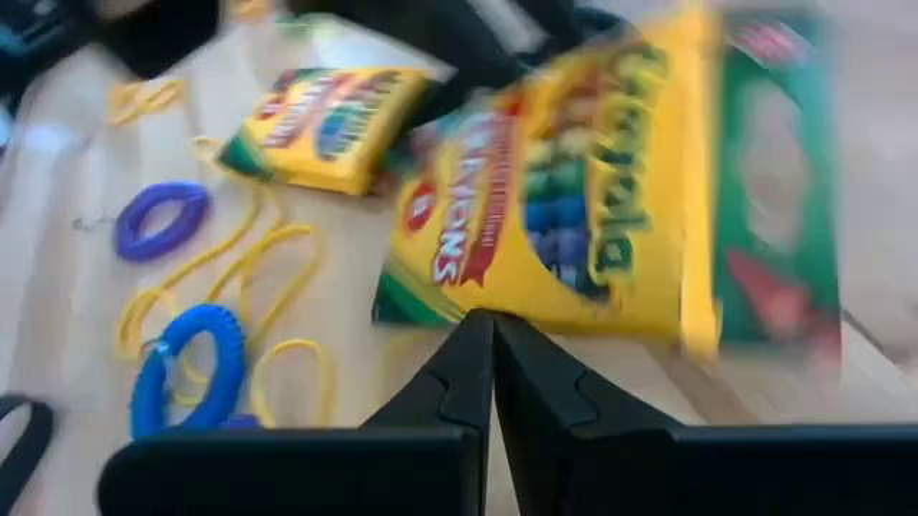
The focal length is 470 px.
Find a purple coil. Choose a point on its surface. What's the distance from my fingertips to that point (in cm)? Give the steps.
Where the fingertips would meet: pixel (502, 336), depth ≈ 10.9 cm
Purple coil: pixel (135, 248), depth ≈ 24.7 cm
Ahead = object depth − fingertip depth = 24.7 − 10.9 = 13.8 cm
Right of the fingertips ≈ -18.2 cm
Down from the fingertips ≈ -2.3 cm
Distance = √(ahead² + right² + down²) = √(13.8² + (-18.2)² + (-2.3)²) = 23.0 cm
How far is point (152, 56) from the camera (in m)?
0.146
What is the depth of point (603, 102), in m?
0.103
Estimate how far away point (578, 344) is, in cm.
14.4
